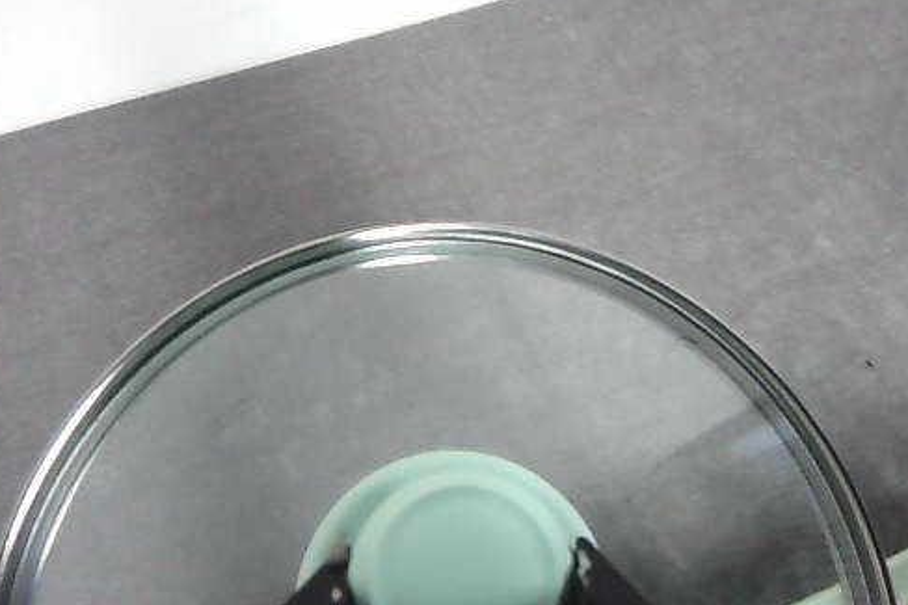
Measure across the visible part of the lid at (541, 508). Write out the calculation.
Physical span ≈ 15.3 cm
Opposite edges: (15, 516), (856, 504)
Span in pixels = √((856 - 15)² + (516 - 504)²) = 841 px
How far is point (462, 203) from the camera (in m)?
0.451
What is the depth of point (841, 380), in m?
0.423
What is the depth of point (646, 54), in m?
0.503
